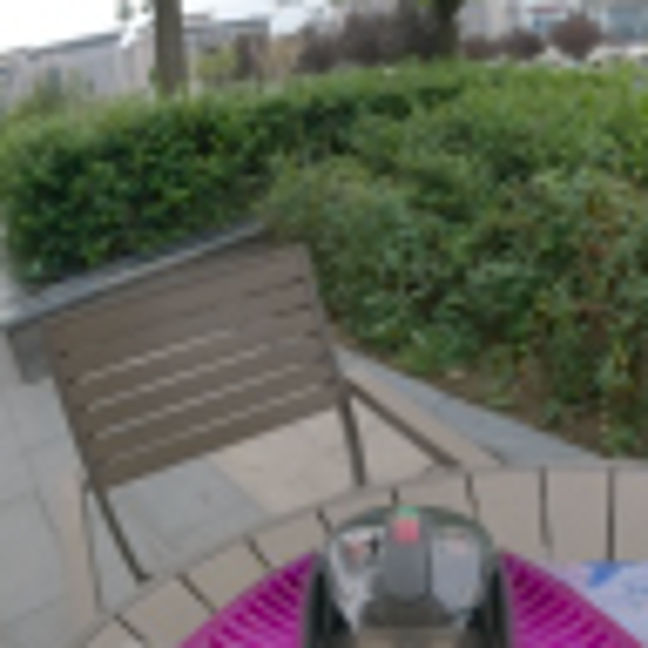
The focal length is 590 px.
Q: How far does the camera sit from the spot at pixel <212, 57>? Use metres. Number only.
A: 5.137
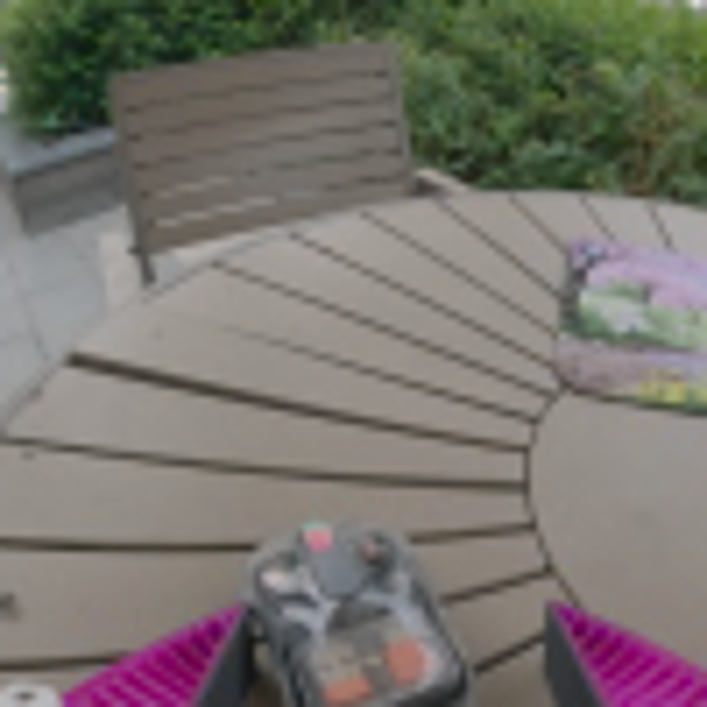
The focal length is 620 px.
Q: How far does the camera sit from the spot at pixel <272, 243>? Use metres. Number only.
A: 0.501
